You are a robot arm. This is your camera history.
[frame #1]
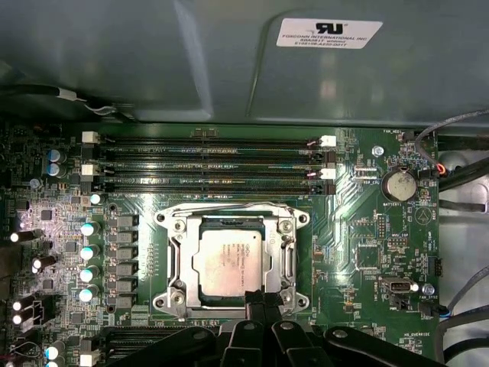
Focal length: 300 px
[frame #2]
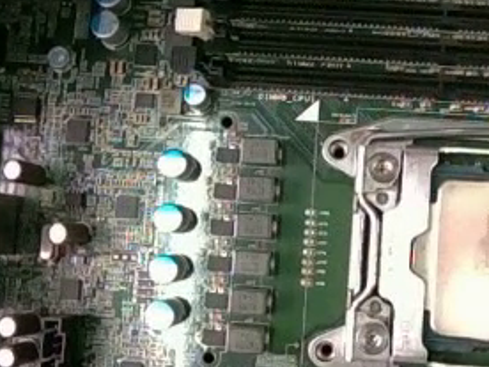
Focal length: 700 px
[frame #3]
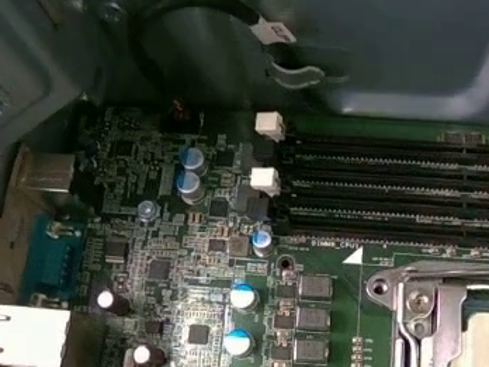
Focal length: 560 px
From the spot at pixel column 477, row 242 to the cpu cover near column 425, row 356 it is 1.7 inches.
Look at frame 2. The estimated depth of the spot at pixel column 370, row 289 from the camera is 7.3 inches.
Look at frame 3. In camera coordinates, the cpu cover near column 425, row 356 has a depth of 6.5 inches.
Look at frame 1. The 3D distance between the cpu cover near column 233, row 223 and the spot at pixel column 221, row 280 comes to 1.5 inches.
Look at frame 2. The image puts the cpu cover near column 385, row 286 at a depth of 7.3 inches.
